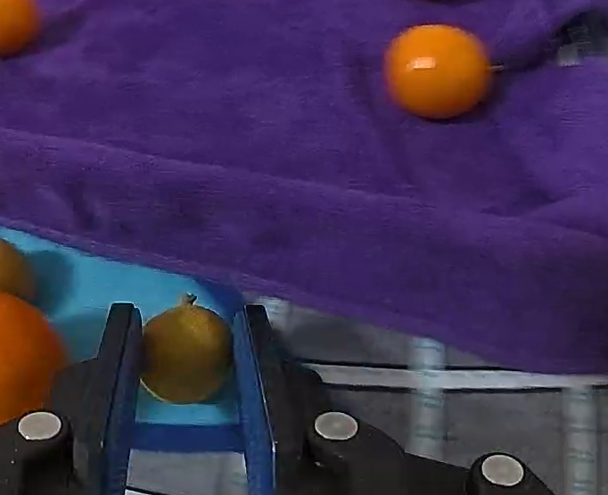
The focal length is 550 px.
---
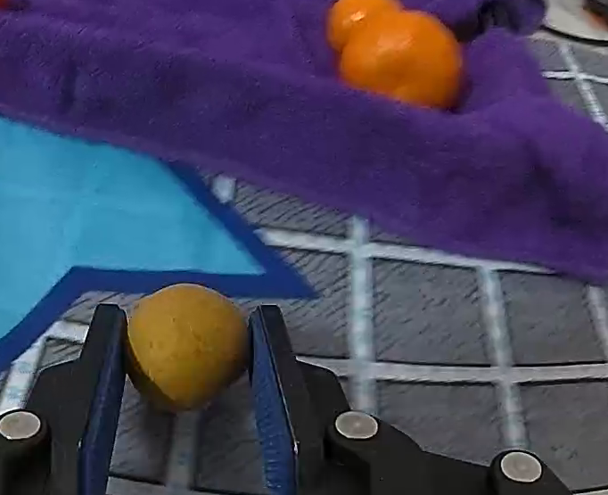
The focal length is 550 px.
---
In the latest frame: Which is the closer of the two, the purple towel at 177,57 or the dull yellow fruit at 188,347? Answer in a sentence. Pretty sure it's the dull yellow fruit.
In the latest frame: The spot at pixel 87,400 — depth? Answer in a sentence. I'd estimate 83 mm.
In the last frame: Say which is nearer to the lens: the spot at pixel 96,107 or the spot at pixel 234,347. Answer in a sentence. The nearer one is the spot at pixel 234,347.
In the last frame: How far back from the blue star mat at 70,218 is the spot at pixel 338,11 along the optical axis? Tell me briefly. Around 50 mm deeper.
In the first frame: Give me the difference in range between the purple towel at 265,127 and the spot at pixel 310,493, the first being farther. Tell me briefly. Approximately 104 mm.
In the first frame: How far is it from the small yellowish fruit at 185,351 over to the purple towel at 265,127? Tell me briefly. 85 mm
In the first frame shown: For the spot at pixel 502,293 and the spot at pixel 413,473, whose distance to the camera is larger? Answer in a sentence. It would be the spot at pixel 502,293.
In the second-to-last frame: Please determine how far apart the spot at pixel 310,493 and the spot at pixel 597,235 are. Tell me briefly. roughly 84 mm
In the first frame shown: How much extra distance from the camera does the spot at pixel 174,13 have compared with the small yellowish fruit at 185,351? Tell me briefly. 94 mm.
